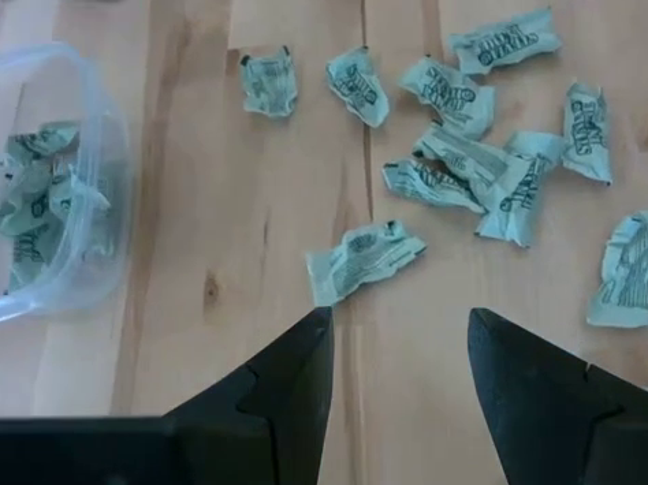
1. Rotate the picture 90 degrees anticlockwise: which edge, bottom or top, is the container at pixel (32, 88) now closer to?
bottom
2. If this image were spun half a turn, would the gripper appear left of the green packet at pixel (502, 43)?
no
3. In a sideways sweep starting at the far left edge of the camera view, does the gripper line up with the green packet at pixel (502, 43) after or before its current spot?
after
